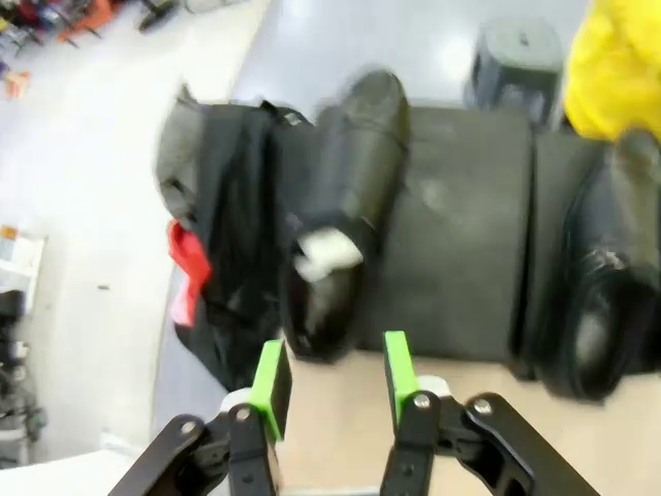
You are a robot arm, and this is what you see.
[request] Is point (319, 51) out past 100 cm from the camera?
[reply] Yes
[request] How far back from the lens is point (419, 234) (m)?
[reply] 0.339 m
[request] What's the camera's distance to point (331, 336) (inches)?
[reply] 11.3 in
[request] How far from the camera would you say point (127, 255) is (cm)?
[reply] 166.0 cm
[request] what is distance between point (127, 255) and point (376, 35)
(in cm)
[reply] 163.3 cm
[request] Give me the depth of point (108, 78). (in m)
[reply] 2.057 m
